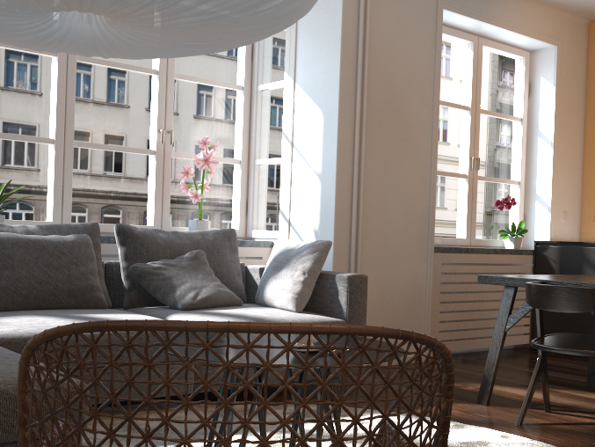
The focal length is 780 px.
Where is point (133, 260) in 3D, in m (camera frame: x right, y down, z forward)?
(-0.92, 0.20, 4.34)

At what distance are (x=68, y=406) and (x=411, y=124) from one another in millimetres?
4479

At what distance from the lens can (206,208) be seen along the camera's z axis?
53.9m

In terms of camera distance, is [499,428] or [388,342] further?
[499,428]

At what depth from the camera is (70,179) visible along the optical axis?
15.7ft

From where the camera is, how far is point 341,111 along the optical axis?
494 centimetres

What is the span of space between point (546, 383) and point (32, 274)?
260cm

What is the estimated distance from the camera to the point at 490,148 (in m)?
51.7

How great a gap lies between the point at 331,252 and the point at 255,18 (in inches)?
108

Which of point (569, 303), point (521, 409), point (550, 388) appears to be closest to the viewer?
point (569, 303)

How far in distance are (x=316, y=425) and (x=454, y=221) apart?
5031 centimetres

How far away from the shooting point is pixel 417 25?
212 inches

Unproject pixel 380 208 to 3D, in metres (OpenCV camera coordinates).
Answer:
(0.55, -0.10, 5.16)

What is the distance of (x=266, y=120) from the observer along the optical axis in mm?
32257

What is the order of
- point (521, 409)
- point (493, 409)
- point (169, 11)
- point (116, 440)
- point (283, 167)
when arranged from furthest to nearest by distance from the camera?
point (283, 167) > point (493, 409) > point (521, 409) > point (169, 11) > point (116, 440)

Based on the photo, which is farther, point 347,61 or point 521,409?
point 347,61

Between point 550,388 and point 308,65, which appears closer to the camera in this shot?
point 550,388

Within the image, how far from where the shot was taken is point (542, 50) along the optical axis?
257 inches

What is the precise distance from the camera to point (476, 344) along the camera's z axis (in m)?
5.81

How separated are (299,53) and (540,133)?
7.89 feet

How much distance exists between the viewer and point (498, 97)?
52.2 metres

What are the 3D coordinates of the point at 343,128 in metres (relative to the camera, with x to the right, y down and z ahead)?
(0.29, -0.60, 4.95)

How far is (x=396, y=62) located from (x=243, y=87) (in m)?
1.12
